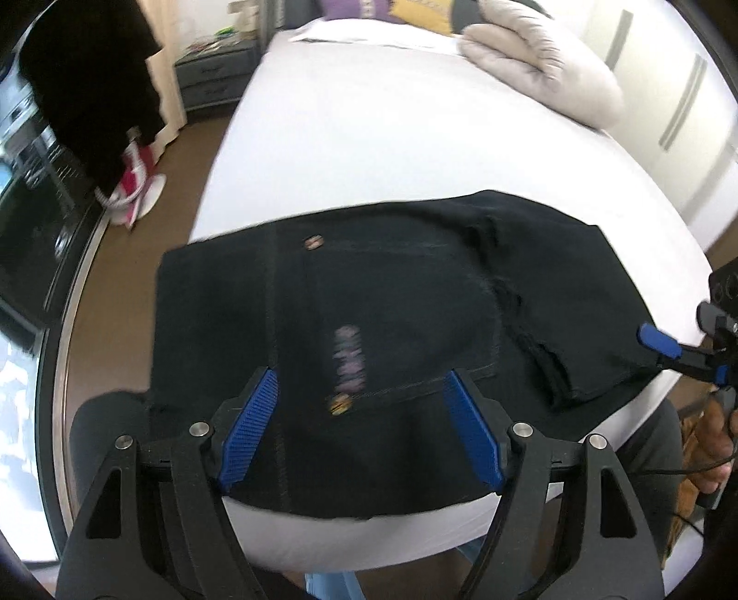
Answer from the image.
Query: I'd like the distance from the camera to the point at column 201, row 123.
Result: 1427 mm
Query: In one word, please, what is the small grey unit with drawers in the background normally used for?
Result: Storage
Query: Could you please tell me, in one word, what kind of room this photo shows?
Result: Bedroom
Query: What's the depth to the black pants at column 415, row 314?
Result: 240 mm
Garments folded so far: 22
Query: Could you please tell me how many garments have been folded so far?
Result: So far, 22 garments have been folded.
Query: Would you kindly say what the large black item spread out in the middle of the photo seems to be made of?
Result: It seems to be made of fabric.
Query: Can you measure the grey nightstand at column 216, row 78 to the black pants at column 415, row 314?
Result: 1796 mm
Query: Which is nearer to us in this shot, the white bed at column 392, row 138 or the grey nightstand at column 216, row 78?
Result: the white bed
